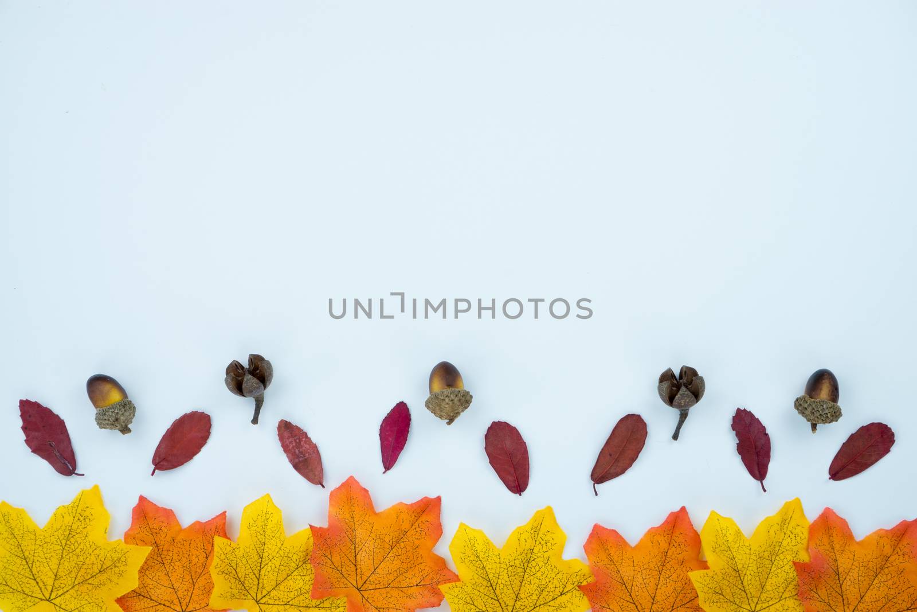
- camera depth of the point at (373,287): 42 centimeters.
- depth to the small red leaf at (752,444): 40 centimeters.
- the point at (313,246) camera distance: 42 centimeters.
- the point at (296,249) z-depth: 42 centimeters.
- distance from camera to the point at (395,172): 43 centimeters.
